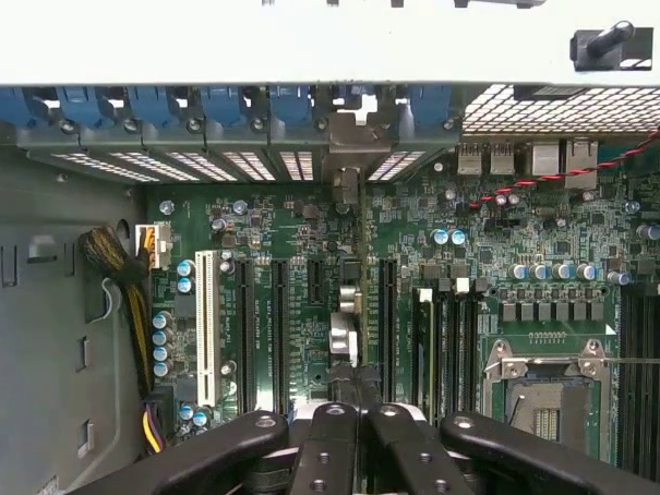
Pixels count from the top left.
Q: How far into the scene is pixel (x=434, y=98), counting from the camera?
(A) 12.2 centimeters
(B) 6.3 centimeters
(C) 3.2 centimeters
(D) 23.9 centimeters
A: (A) 12.2 centimeters
Q: What is the depth value of the motherboard at (x=309, y=253)?
(A) 98.2 centimeters
(B) 49.1 centimeters
(C) 24.5 centimeters
A: (C) 24.5 centimeters
Q: What's the depth to pixel (x=44, y=28)?
(A) 9.4 centimeters
(B) 13.3 centimeters
A: (A) 9.4 centimeters
